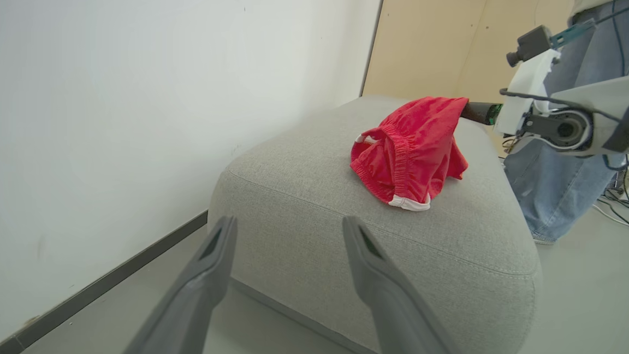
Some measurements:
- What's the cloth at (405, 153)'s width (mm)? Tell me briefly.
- The cloth at (405, 153) measures 180 millimeters across.
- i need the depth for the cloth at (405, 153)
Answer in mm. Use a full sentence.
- The camera sees the cloth at (405, 153) at a depth of 353 millimeters.
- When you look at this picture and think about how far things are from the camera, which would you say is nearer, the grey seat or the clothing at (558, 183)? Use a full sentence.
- In the depth comparison of the grey seat and the clothing at (558, 183), the closer one is the grey seat.
